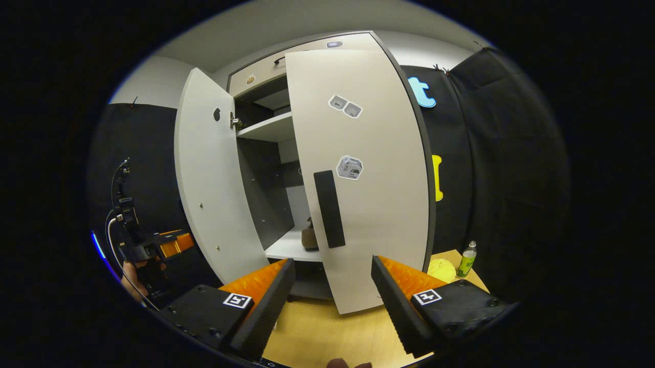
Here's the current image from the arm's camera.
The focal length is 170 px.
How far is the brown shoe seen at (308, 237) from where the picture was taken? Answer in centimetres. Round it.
approximately 48 cm
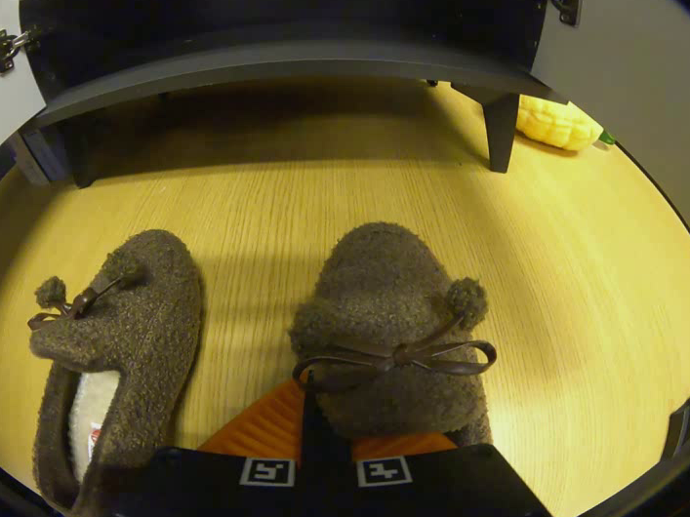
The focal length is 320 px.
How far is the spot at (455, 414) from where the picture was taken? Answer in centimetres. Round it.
approximately 10 cm
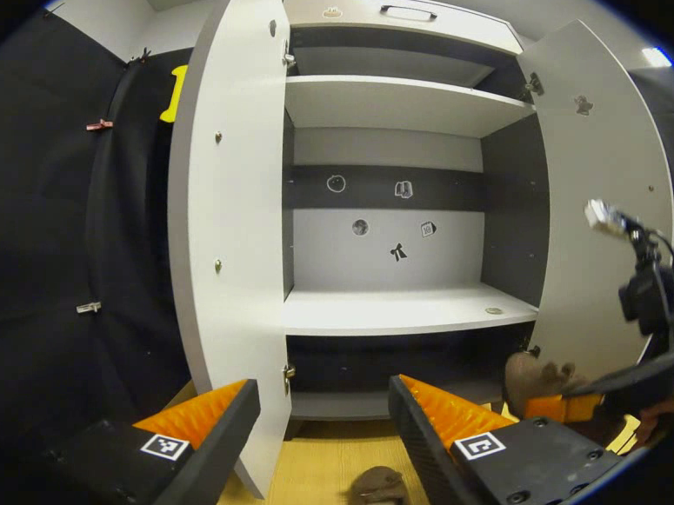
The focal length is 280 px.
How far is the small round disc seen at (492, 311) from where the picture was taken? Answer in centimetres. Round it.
approximately 44 cm
